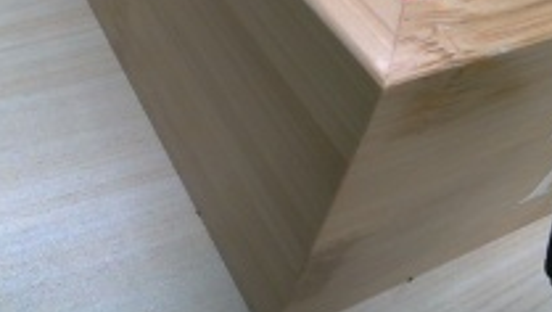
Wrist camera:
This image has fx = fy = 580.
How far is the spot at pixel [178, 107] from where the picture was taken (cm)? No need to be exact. I'd estimate 13 cm.
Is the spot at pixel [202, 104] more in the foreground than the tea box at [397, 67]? No.
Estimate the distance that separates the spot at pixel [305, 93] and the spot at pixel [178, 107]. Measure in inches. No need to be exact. About 2 in apart.
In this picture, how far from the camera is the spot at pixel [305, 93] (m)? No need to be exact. Roughly 0.08 m.
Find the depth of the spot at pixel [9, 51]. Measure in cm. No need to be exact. Somewhere near 16 cm.
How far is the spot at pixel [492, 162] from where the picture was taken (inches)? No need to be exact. Close to 4 in.
